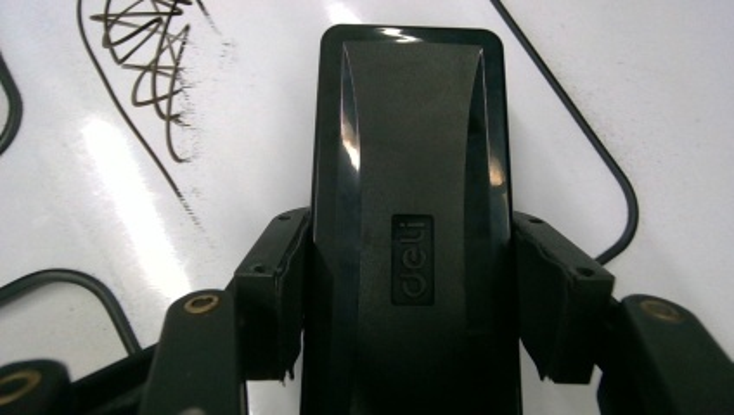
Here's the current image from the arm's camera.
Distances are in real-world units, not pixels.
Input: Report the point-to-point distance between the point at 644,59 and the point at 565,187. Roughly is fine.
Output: 3 in
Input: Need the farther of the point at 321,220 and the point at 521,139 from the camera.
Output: the point at 521,139
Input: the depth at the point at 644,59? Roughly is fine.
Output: 6 in
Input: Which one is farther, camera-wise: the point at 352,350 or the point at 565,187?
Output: the point at 565,187
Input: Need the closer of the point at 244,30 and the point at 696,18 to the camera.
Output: the point at 244,30
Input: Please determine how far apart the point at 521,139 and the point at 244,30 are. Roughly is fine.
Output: 4 in
